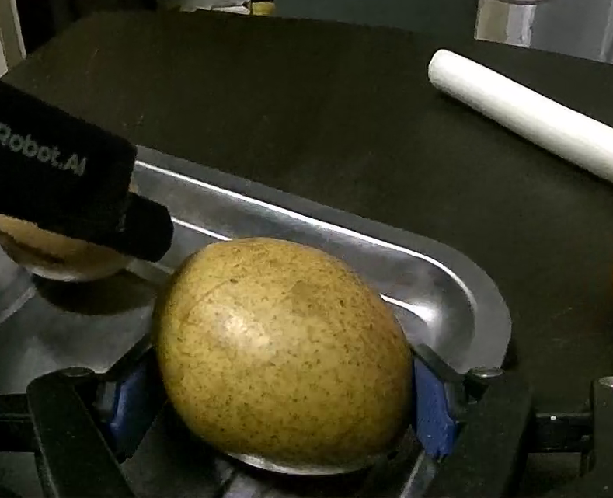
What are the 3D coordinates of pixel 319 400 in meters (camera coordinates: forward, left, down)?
(0.111, -0.003, 0.030)

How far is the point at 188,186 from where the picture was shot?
0.22 meters

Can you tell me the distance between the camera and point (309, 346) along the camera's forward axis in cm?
11.3

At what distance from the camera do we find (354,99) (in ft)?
0.99

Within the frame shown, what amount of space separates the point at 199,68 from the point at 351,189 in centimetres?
14.9

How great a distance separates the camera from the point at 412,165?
0.26 meters

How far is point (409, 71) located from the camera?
1.079ft

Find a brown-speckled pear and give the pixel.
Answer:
(280, 363)

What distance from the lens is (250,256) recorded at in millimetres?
127

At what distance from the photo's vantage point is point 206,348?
0.378 feet

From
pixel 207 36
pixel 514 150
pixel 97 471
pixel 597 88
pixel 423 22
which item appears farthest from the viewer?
pixel 423 22

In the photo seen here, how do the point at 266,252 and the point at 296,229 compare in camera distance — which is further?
the point at 296,229

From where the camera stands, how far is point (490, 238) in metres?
0.22

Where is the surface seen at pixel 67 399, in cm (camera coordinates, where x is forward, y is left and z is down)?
(8.6, 3.8, 2.5)

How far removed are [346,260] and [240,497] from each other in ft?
0.29

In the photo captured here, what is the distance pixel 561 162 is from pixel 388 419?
0.628 feet

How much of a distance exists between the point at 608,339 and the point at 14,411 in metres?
0.18

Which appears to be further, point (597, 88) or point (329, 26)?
point (329, 26)
